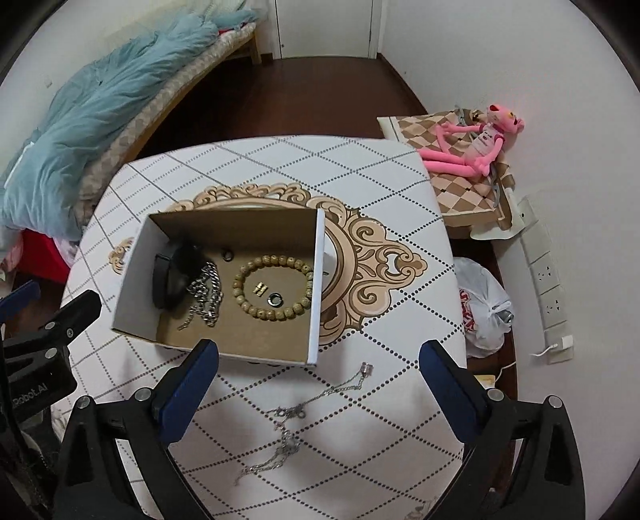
Question: For this image, determine the depth of the spot at pixel [457, 88]. Report lengths in centimeters. No need to be exact.
Answer: 67

Question: For this image, determine the depth of the open cardboard box near [316, 280]. Report lengths in centimeters. No need to be exact.
Answer: 17

Question: For this image, determine the depth of the pink plush toy near [472, 140]. Report lengths in centimeters. No need to be exact.
Answer: 59

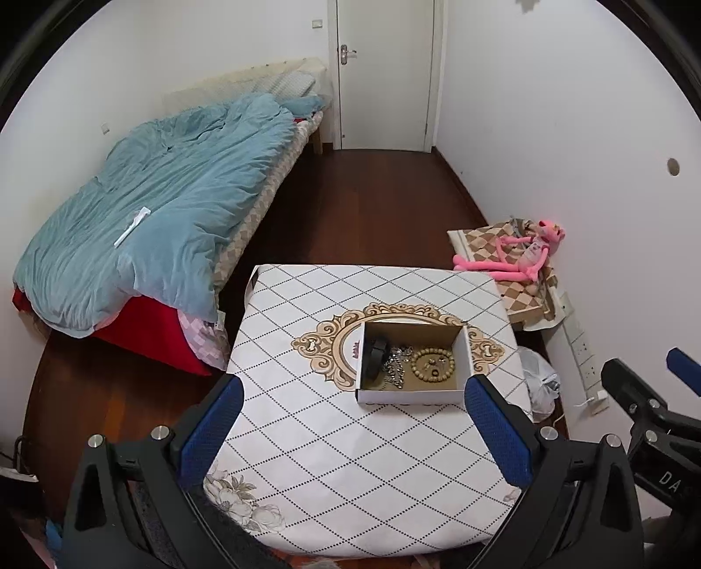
Question: For this image, determine the depth of the table near [306, 460]. Report lengths in centimeters. No need to be exact.
Answer: 36

Question: For this image, determine the depth of the bed near [144, 228]. Report lengths in centimeters. No need to be exact.
Answer: 47

Question: For this image, determine the depth of the cardboard box near [412, 396]. Report lengths in centimeters. No need to be exact.
Answer: 38

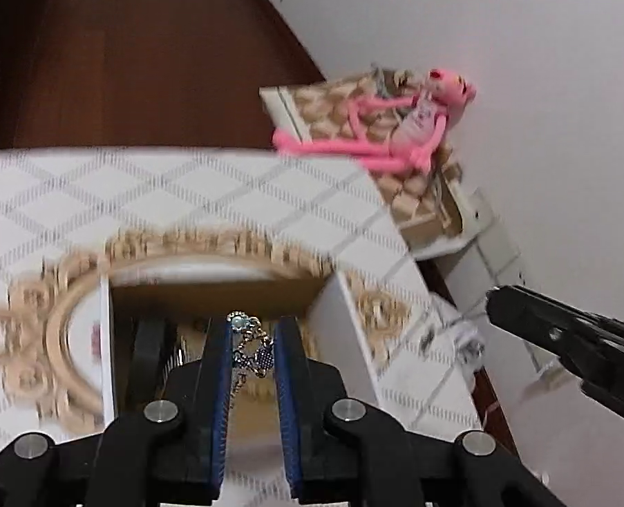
Question: For this image, determine the depth of the open white cardboard box near [350, 329]. Report lengths in centimeters. No need to be exact.
Answer: 31

Question: For this image, determine the depth of the spot at pixel [193, 91]. Report lengths in centimeters. No need to be exact.
Answer: 124

Question: For this image, determine the depth of the gold ornament near [26, 349]. Report lengths in centimeters. No need to be exact.
Answer: 27

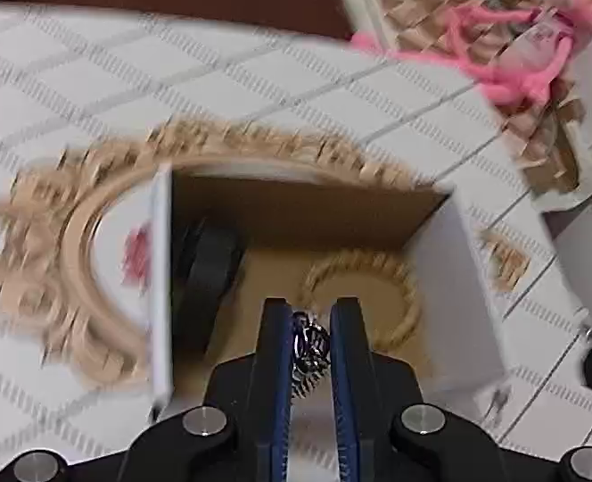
Question: For this image, determine the depth of the open white cardboard box near [467, 278]. Report lengths in centimeters. No need to be exact.
Answer: 31

Question: For this image, determine the depth of the spot at pixel [242, 205]. Report lengths in centimeters. No need to be exact.
Answer: 30

Question: For this image, determine the depth of the spot at pixel [520, 409]. Report lengths in centimeters. No need to be exact.
Answer: 34

